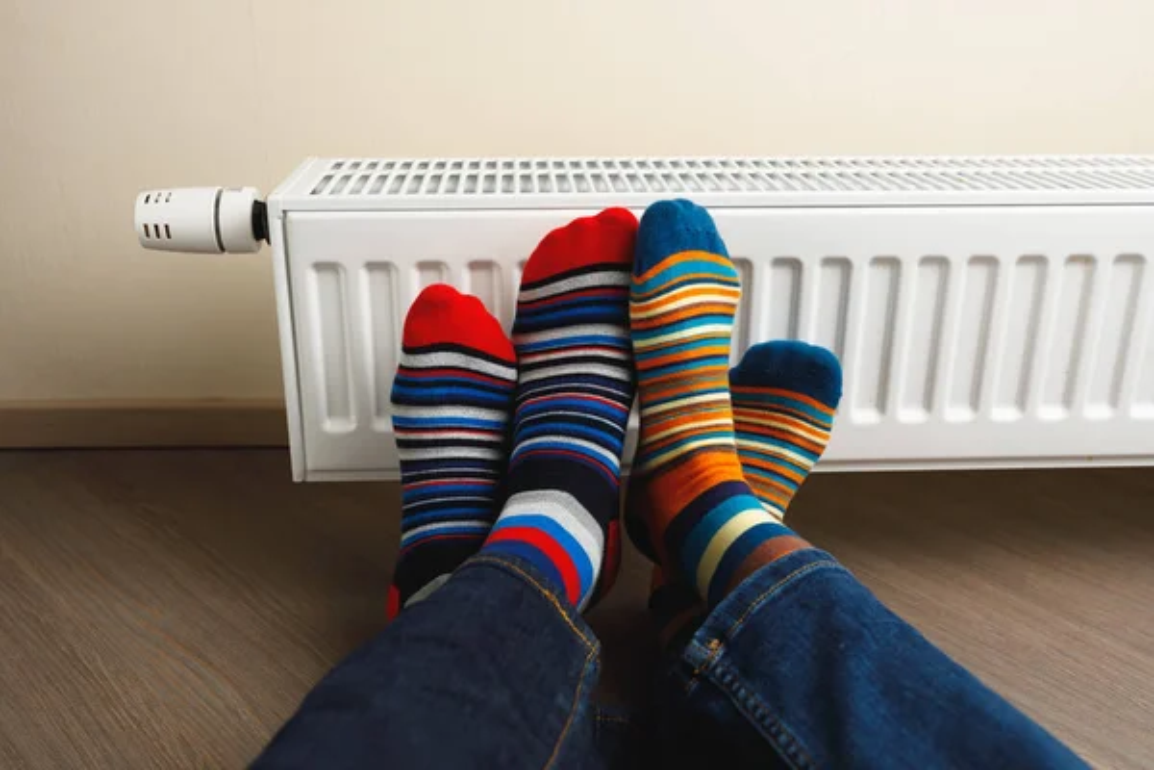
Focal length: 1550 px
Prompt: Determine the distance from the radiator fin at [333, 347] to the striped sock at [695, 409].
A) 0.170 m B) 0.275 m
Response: B

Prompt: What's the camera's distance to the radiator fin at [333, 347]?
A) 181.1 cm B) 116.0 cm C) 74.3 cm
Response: B

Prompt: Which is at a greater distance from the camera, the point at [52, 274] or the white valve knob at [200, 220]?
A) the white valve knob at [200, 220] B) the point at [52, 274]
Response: B

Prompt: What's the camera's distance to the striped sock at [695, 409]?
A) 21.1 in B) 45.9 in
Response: B

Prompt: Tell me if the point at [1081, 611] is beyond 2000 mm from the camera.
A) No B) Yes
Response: A

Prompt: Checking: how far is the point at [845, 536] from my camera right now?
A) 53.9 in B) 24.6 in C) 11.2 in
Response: A

